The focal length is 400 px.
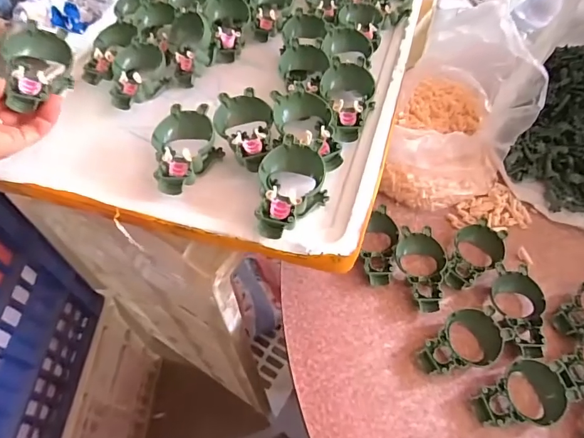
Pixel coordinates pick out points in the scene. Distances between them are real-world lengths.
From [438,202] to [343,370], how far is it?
0.26 metres

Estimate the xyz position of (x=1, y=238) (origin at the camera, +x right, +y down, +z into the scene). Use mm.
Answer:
(-376, 24, 551)

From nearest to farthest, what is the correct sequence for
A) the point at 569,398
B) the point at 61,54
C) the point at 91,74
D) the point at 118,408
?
1. the point at 569,398
2. the point at 61,54
3. the point at 91,74
4. the point at 118,408

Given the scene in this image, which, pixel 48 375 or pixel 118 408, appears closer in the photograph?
pixel 48 375

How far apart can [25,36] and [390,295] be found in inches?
19.02

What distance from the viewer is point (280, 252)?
347 millimetres

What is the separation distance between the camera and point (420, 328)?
45.2 cm

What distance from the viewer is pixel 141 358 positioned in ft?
3.50

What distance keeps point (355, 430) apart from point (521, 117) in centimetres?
41.1

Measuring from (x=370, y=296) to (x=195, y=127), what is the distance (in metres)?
0.28

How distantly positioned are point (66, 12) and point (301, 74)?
2126 millimetres

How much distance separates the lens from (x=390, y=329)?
45.2 centimetres

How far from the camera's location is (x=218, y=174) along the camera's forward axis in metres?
0.42

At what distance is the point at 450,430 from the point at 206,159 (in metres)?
0.37

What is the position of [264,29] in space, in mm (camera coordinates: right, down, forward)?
(-38, -267, 551)

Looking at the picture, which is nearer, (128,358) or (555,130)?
(555,130)

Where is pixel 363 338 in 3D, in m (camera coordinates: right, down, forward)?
(0.079, 0.132, 0.444)

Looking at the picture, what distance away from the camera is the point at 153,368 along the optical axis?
1.14 metres

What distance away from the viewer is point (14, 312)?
0.59 m

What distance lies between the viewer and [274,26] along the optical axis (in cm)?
55.6

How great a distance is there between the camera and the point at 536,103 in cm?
45.5

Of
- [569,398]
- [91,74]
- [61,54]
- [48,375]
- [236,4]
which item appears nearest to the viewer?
[569,398]

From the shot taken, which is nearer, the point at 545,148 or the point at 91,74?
the point at 91,74
